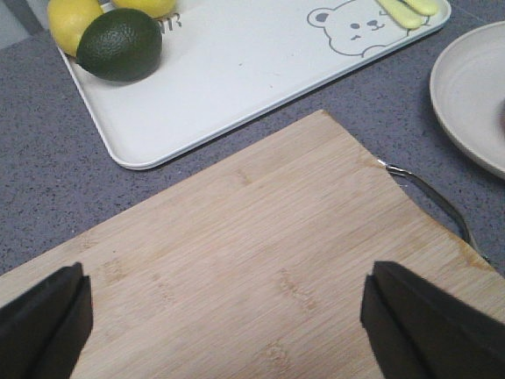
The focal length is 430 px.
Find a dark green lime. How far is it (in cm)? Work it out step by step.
Pixel: (120, 47)
Edge pixels: (81, 41), (160, 48)
Apparent size = sqrt((160 - 81)^2 + (48 - 41)^2) = 79 px
Physical size: about 7.6 cm
Depth = focal length * physical size / apparent size = 430 * 7.6 / 79 = 41.4 cm
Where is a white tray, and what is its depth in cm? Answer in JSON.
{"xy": [238, 57], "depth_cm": 45.8}
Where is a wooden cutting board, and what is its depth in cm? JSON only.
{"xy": [229, 278], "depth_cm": 30.3}
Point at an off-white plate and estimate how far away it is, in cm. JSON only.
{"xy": [466, 85], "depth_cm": 38.9}
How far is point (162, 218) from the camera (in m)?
0.338
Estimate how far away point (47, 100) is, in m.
0.463
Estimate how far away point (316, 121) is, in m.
0.375
